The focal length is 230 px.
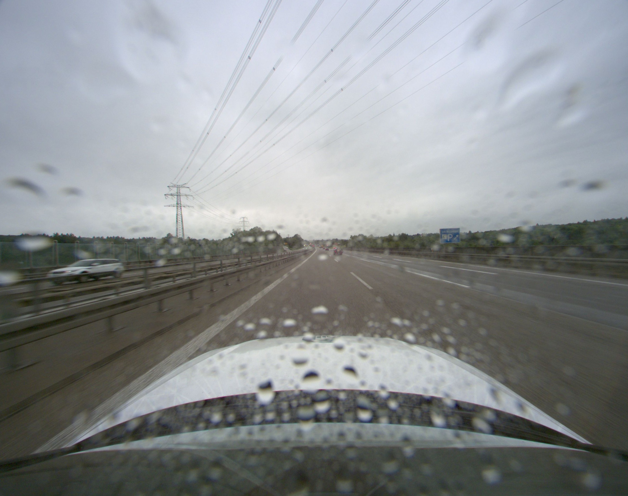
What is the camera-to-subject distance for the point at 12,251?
762 inches

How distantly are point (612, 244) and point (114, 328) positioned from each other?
2098 centimetres

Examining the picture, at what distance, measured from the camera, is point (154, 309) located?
19.7 ft

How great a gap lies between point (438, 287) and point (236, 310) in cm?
734

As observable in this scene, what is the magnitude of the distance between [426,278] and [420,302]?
17.2 feet

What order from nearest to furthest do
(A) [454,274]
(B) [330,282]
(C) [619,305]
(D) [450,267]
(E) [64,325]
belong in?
1. (E) [64,325]
2. (C) [619,305]
3. (B) [330,282]
4. (A) [454,274]
5. (D) [450,267]

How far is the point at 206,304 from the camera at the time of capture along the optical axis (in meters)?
6.40

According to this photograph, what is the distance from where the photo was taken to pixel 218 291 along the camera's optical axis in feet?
28.1

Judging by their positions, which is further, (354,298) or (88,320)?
(354,298)

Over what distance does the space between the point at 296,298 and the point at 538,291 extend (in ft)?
26.1

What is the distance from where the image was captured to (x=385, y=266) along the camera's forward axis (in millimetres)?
19601

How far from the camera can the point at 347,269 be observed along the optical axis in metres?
17.1

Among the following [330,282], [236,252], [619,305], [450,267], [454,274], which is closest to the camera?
[619,305]

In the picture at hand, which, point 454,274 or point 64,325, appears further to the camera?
point 454,274

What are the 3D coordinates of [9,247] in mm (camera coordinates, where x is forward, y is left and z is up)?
(19171, 25230, -89)

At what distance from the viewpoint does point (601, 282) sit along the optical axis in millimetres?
9197

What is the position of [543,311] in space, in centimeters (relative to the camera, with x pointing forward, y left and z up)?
(549, -526, -149)

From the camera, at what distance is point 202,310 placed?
231 inches

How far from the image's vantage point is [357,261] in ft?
94.0

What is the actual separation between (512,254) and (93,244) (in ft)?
137

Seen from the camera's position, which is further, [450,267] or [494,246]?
[494,246]

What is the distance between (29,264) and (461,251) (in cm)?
4110

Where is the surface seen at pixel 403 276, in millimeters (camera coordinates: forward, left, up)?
(12418, -4517, -1572)
